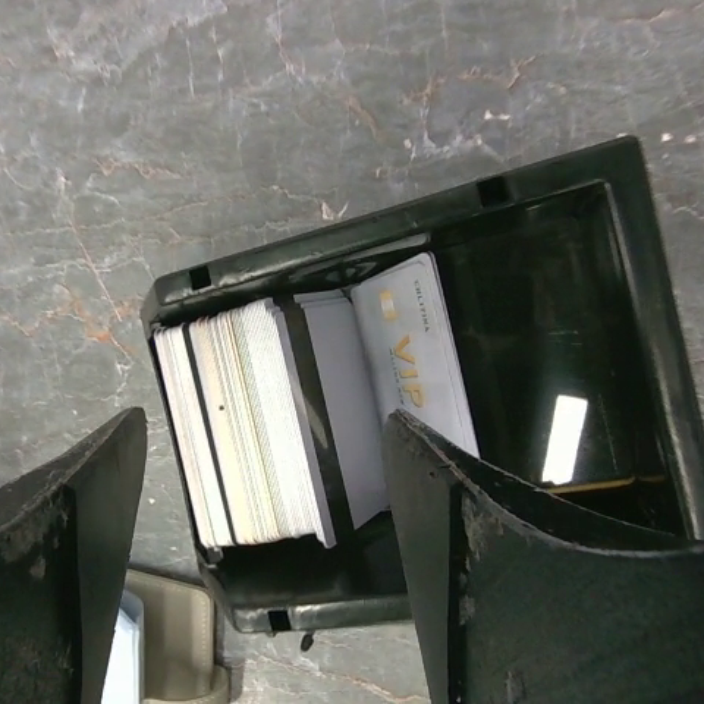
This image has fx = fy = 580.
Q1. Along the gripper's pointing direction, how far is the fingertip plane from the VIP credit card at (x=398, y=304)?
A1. 6.6 cm

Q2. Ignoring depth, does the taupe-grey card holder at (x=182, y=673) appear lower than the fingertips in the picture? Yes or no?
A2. Yes

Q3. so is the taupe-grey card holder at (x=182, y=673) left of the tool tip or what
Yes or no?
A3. Yes

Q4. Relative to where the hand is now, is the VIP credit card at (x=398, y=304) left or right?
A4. Right

